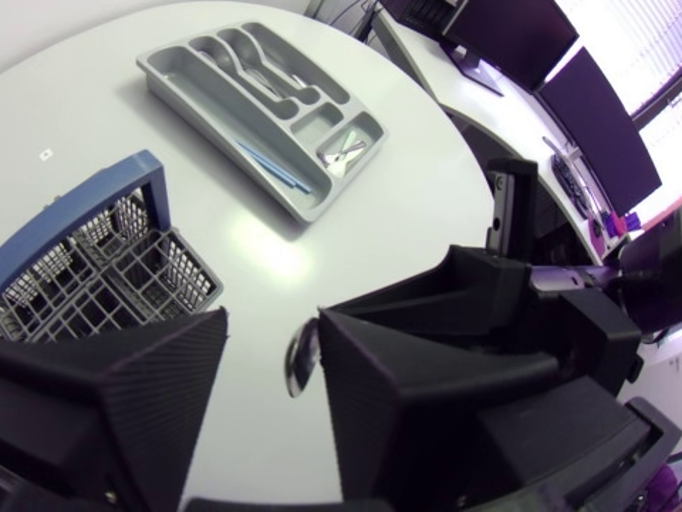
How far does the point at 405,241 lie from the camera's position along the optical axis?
1.700ft

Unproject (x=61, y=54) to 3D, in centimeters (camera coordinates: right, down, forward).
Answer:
(-47.4, -35.2, 31.6)

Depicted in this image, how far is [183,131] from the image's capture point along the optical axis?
1.281 ft

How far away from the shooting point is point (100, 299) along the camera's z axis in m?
0.18

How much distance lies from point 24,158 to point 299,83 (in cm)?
48.6

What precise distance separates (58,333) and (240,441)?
0.718 ft

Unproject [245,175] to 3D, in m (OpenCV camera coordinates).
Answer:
(-0.129, -0.109, 0.414)

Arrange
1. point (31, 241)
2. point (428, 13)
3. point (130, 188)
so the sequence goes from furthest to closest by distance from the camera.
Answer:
point (428, 13)
point (130, 188)
point (31, 241)

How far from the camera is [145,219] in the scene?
0.682ft

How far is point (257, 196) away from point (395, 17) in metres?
1.08

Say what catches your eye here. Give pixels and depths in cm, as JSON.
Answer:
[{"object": "grey drawer organizer", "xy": [270, 157], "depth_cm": 44.4}]

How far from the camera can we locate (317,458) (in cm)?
32.4

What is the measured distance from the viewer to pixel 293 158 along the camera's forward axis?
0.44 meters

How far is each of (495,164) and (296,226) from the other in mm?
313

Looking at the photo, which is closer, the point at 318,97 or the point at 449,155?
the point at 318,97

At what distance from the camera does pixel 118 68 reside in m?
0.37

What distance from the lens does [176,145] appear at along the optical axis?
0.38 m

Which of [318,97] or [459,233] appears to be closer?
[318,97]
